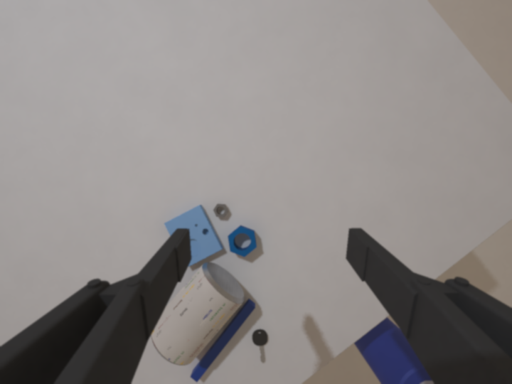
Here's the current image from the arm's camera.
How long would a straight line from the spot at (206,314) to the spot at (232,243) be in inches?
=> 4 inches.
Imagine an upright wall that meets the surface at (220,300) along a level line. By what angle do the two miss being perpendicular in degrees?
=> 11 degrees.
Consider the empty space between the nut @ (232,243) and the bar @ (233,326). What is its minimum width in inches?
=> 3 inches.
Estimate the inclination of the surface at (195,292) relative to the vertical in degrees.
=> 55 degrees.
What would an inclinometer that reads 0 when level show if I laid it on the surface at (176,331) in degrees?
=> 14 degrees.
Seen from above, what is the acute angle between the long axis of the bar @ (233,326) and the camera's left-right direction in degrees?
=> 52 degrees.
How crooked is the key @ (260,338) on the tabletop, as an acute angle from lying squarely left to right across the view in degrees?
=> 74 degrees.
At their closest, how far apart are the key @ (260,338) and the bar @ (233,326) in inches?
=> 1 inch.
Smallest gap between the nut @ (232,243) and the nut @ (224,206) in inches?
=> 1 inch.
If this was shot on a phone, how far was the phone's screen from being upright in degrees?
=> 88 degrees.
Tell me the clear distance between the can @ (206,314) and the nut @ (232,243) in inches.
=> 1 inch.
